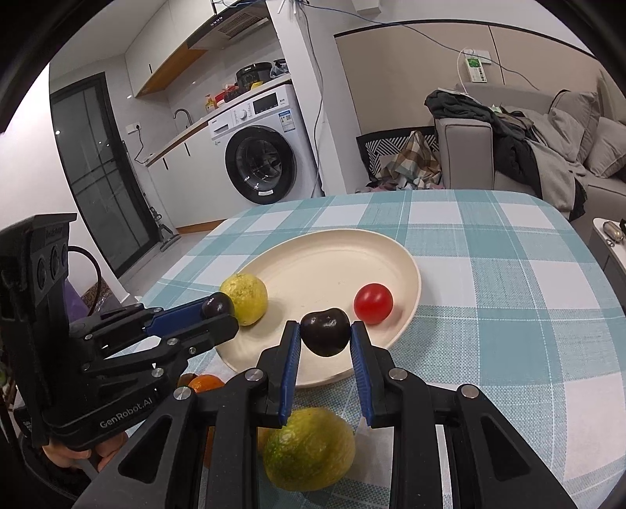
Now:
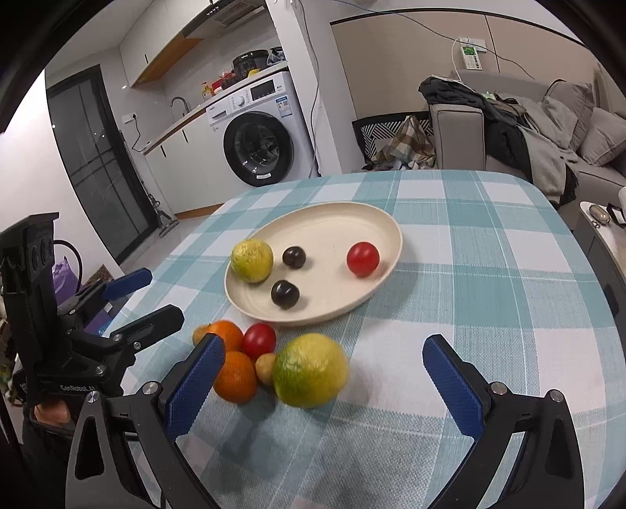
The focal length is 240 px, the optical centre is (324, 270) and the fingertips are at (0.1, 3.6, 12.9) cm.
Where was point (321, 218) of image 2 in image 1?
[324, 247]
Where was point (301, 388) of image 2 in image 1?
[295, 478]
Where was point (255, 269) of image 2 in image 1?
[245, 312]
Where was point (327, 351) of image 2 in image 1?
[329, 437]
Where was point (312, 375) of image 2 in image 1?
[309, 465]
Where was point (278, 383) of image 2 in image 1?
[269, 470]
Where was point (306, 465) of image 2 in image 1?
out of view
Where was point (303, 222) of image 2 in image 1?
[304, 252]
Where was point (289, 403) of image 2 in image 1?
[284, 488]
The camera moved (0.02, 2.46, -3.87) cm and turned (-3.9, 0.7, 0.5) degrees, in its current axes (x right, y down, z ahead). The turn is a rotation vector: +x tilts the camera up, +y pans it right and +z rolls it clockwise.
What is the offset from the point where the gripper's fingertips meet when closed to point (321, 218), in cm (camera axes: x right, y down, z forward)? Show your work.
Match in image 1: (324, 247)
Lens distortion: too large to triangulate
Estimated depth ≈ 32.7 cm
Right of the camera = (x − centre x) × depth / focal length = (321 − 324) × 32.7 / 240 = -0.4 cm
Down from the camera = (y − centre y) × depth / focal length = (218 − 270) × 32.7 / 240 = -7.1 cm
From the fingertips = (right, down, depth) − fingertips = (-0.4, -7.1, 32.7) − (0.1, 3.6, 12.9) = (-0.5, -10.7, 19.8) cm
If I closed now, would that point be between the fingertips? no
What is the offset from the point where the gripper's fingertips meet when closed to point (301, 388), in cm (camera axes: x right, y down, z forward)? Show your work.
Match in image 1: (295, 478)
Lens distortion: too large to triangulate
Estimated depth ≈ 12.5 cm
Right of the camera ≈ -1.3 cm
Down from the camera ≈ 6.7 cm
From the fingertips = (right, down, depth) − fingertips = (-1.3, 6.7, 12.5) − (0.1, 3.6, 12.9) = (-1.4, 3.1, -0.4) cm
If I closed now, would that point be between the fingertips? no
